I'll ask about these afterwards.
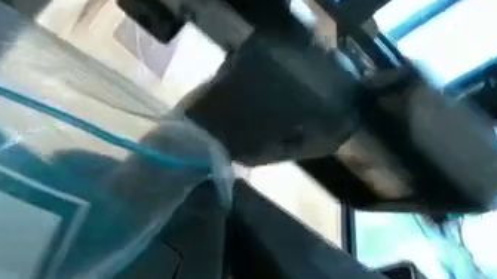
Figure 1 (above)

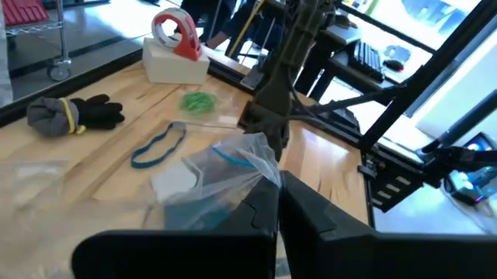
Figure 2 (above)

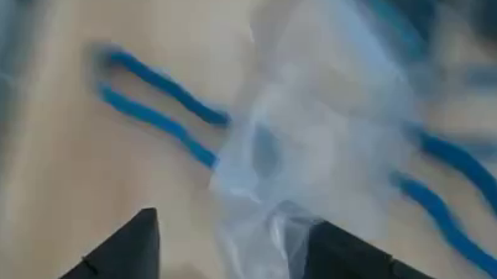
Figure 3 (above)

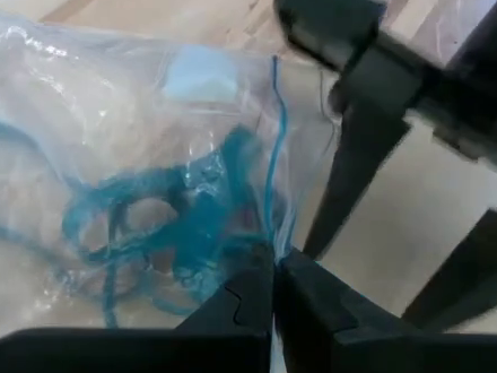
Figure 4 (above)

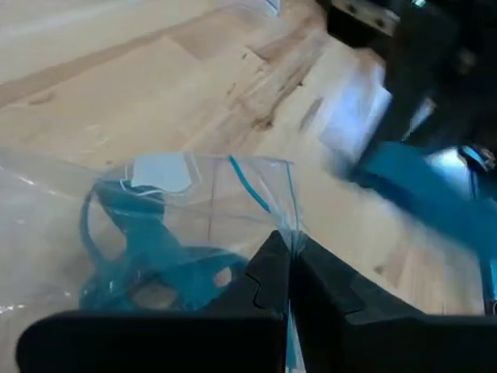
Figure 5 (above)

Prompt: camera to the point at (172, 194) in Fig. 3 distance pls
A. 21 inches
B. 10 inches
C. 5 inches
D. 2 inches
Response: B

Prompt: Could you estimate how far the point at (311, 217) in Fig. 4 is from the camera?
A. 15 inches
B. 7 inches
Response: B

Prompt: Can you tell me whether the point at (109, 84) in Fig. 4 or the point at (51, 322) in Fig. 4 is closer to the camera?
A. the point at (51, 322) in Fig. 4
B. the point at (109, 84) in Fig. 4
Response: A

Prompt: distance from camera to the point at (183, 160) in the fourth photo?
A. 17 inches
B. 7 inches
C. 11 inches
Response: B

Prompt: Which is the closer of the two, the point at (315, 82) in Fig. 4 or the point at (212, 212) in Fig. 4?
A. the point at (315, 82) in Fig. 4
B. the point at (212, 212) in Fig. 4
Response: B

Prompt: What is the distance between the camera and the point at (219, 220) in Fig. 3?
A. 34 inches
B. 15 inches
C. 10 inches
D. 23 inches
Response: C

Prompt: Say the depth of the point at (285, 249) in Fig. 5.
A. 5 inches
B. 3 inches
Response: B

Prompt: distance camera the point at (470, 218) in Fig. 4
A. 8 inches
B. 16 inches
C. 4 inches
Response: A

